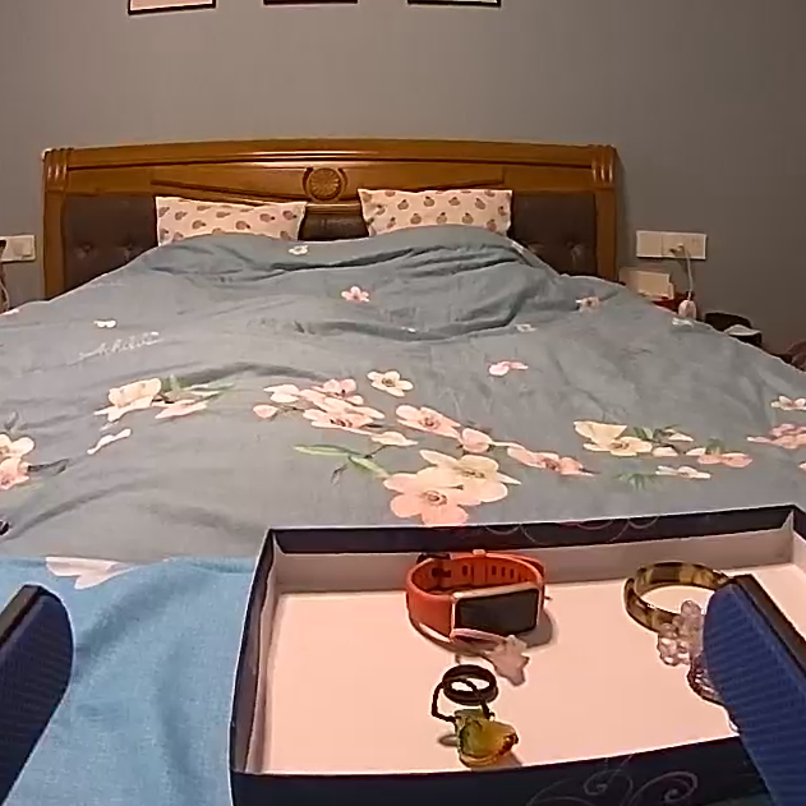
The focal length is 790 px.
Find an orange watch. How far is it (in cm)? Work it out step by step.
Location: (487, 593)
Opposite edges: (406, 599), (545, 589)
Apparent size = sqrt((545 - 406)**2 + (599 - 589)**2) = 139 px
Physical size ~ 6.3 cm
Depth = focal length * physical size / apparent size = 790 * 6.3 / 139 = 35.8 cm
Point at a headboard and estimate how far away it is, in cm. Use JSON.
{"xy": [96, 189], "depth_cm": 229.7}
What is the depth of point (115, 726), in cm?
26.9
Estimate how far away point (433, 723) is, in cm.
28.3
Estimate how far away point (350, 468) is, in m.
0.674
